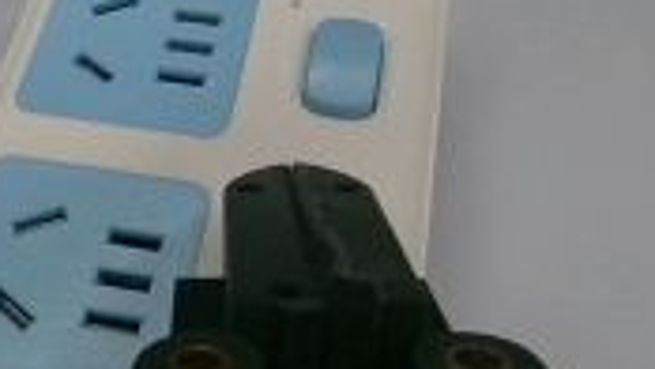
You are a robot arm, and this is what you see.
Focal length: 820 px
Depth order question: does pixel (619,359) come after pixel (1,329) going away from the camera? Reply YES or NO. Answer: YES.
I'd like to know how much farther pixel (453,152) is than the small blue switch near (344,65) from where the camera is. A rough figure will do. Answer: 0.03 metres.
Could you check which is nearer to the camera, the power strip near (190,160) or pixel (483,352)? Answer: Pixel (483,352).
